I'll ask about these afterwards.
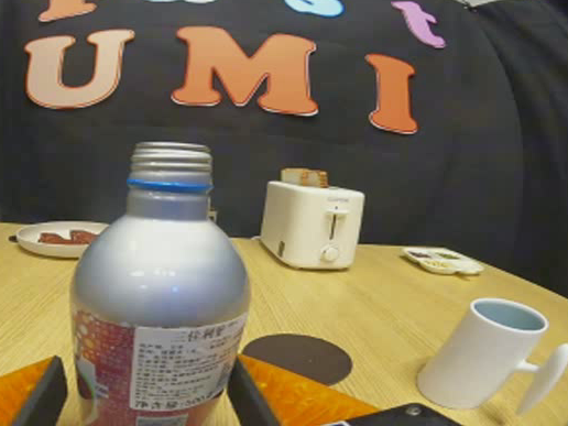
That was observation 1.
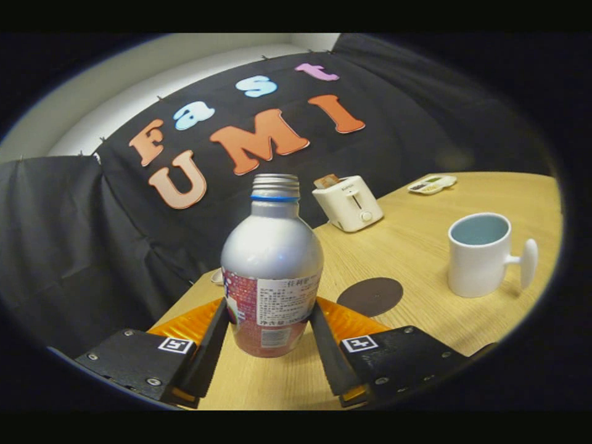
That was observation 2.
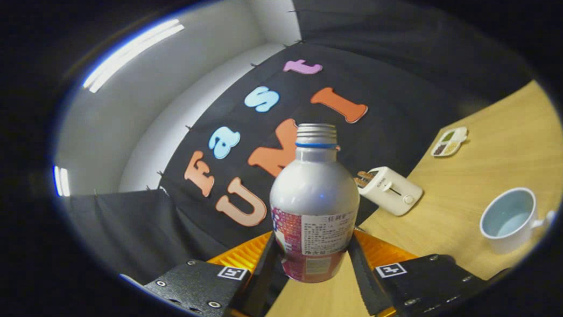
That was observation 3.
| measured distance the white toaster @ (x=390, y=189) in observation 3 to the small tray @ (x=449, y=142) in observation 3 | 27.6 cm |
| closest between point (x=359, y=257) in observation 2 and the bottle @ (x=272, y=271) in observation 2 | The bottle @ (x=272, y=271) in observation 2 |
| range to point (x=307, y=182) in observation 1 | 62.1 cm |
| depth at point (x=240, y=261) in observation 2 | 9.9 cm |
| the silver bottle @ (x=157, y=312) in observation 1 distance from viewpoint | 10.3 cm |
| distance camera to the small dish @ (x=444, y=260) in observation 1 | 69.8 cm |
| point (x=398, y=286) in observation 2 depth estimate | 26.6 cm |
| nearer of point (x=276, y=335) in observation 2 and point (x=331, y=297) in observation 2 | Point (x=276, y=335) in observation 2 |
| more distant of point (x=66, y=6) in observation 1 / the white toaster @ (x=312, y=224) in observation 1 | Point (x=66, y=6) in observation 1 |
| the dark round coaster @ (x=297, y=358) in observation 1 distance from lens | 30.5 cm |
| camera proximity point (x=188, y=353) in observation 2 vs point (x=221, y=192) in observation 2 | Point (x=188, y=353) in observation 2 |
